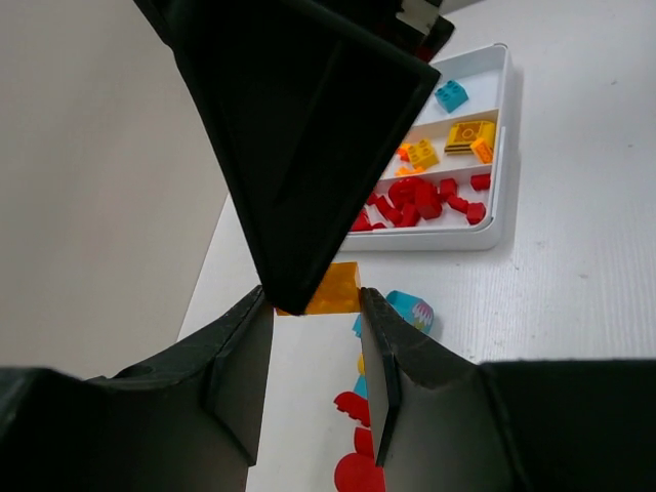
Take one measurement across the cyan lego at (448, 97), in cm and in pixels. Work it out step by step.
Real size: about 3.4 cm
Endpoints: (440, 104), (461, 87)
Size in pixels = sqrt((461 - 440)^2 + (104 - 87)^2) = 27 px
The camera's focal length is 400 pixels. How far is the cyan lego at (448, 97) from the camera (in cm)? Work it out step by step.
Distance from the camera = focal length * real size / size in pixels = 400 * 3.4 / 27 = 50.4 cm
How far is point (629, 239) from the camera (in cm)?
37.4
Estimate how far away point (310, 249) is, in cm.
11.9
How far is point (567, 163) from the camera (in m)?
0.437
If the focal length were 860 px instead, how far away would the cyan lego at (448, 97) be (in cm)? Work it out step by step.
Distance from the camera = focal length * real size / size in pixels = 860 * 3.4 / 27 = 108.3 cm
